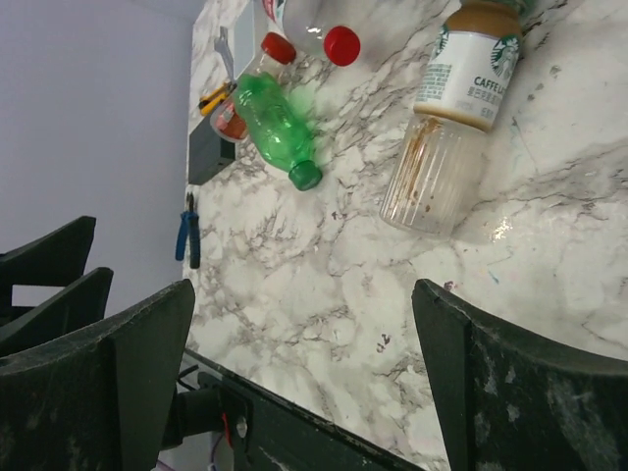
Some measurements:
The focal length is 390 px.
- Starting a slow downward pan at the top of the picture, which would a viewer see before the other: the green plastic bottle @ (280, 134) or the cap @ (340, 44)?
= the cap
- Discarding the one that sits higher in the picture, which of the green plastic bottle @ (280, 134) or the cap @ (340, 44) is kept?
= the green plastic bottle
